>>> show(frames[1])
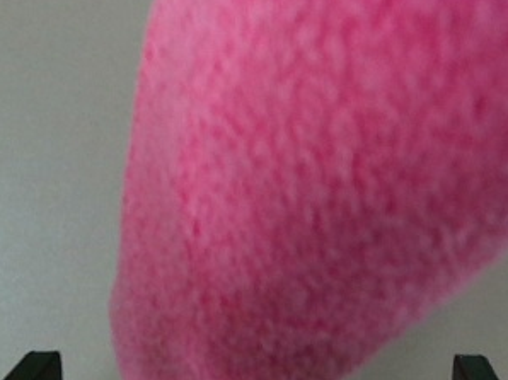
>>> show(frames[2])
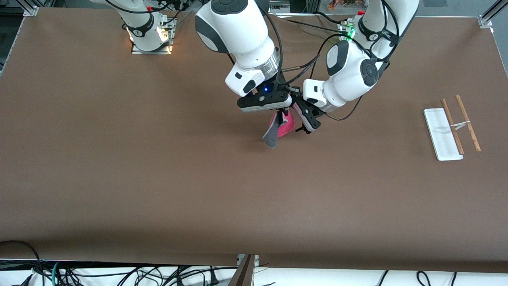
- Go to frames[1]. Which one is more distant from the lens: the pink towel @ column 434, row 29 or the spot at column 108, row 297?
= spot at column 108, row 297
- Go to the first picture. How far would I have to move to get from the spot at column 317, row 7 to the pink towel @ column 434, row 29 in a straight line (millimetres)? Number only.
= 16
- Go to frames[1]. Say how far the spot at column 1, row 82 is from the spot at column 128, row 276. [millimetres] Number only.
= 207
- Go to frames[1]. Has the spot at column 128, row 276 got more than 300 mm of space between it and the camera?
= no
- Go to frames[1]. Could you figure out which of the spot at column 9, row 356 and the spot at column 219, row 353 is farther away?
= spot at column 9, row 356
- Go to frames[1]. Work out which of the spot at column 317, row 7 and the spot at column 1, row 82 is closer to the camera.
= spot at column 317, row 7
